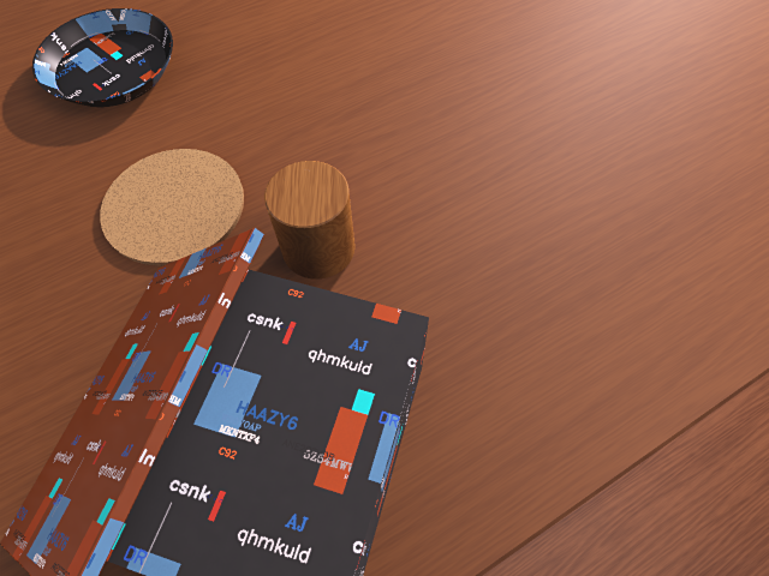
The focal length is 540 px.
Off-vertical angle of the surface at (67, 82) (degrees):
90 deg
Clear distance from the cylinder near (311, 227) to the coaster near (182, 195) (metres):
0.035m
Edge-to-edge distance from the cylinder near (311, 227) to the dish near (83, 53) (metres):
0.165m
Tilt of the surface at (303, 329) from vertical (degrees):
90 deg
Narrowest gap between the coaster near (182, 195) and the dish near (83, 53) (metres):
0.054m
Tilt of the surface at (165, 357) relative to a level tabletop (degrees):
43 deg
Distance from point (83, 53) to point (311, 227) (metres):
0.292m
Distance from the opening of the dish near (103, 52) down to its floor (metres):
0.012m
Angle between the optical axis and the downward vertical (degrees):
28 deg
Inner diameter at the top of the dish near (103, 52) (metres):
0.101m
